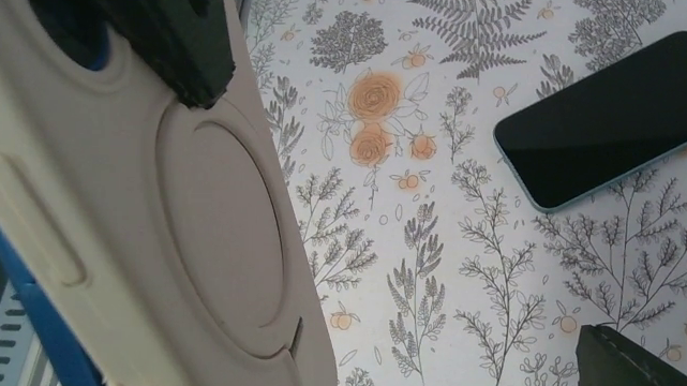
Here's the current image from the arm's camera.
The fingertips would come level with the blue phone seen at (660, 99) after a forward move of 22 cm.
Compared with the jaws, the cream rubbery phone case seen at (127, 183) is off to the left.
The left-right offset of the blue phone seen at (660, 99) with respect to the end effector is 15 cm right.
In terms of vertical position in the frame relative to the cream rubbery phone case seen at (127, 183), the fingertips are further down.
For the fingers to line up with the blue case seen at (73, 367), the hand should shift 5 cm left.
